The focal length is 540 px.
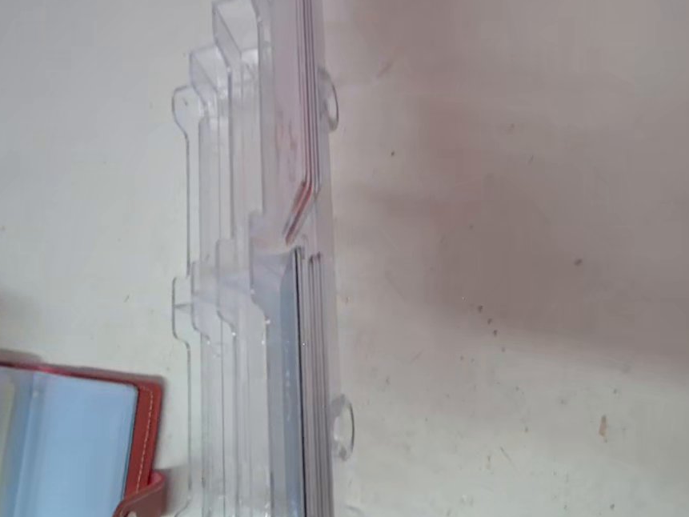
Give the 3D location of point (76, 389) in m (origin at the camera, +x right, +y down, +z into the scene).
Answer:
(-0.143, 0.066, 0.285)

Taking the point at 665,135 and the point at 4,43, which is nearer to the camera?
the point at 665,135

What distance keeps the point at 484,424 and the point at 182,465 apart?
0.148 metres

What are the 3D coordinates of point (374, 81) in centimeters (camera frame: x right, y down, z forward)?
(1.4, -7.9, 26.6)

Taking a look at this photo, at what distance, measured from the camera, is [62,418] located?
28.3cm

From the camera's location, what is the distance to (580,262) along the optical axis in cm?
22.1

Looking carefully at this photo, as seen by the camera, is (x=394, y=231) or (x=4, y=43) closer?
(x=394, y=231)

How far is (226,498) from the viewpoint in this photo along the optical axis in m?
0.250

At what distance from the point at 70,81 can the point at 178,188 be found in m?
0.107

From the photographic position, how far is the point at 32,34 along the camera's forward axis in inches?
13.71

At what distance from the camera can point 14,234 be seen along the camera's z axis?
12.72 inches

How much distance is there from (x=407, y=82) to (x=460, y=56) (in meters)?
0.026

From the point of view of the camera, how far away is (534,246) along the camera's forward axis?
228mm

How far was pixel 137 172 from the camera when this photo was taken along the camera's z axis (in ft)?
0.992

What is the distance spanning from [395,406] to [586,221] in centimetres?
10.9

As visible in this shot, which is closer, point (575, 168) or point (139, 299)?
point (575, 168)

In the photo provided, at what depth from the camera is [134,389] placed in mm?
273

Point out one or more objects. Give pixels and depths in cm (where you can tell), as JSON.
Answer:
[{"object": "red card holder", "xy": [27, 465], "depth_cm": 28.2}, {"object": "clear acrylic tiered rack", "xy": [217, 314]}]
